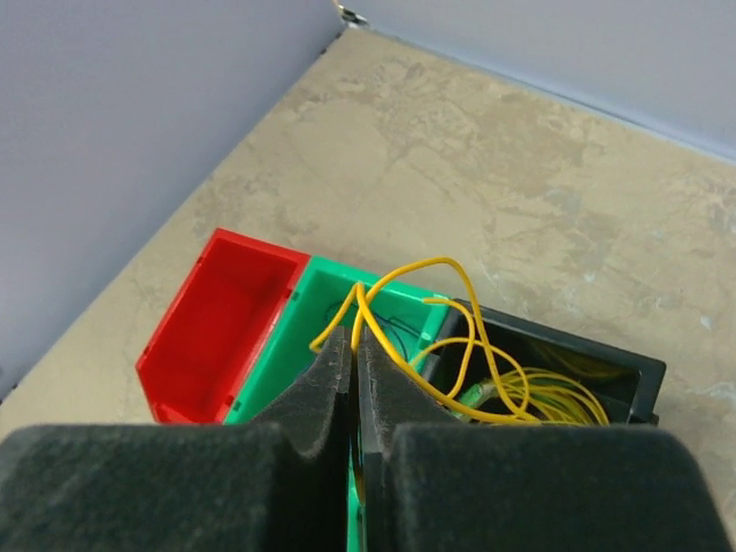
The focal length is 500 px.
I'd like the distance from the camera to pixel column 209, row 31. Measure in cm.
Approximately 59.0 cm.
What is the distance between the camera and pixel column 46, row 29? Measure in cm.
Approximately 49.2 cm.
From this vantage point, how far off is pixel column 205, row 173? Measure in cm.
Approximately 67.6 cm.
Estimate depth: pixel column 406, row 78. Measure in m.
Approximately 0.547 m.
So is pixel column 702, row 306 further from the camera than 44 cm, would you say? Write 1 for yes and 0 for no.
0
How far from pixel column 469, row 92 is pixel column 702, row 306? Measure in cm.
Approximately 29.0 cm.
